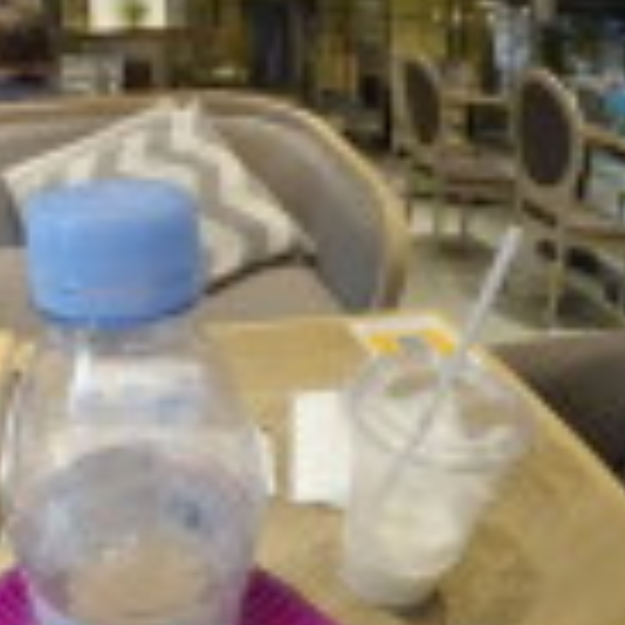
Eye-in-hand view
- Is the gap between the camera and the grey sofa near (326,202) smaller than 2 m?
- Yes.
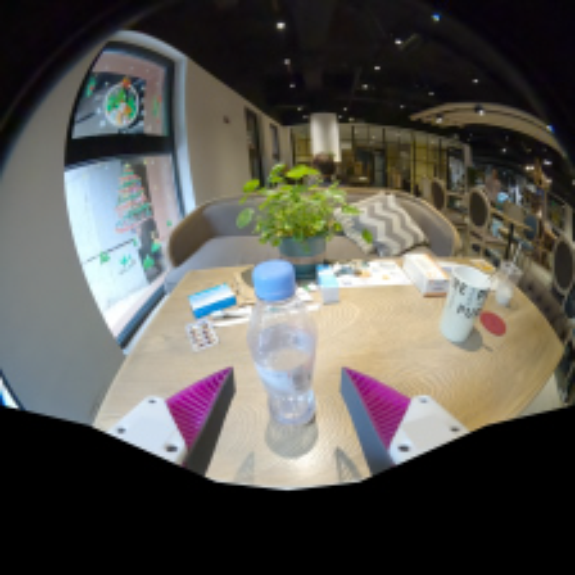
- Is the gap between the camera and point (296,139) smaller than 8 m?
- Yes.
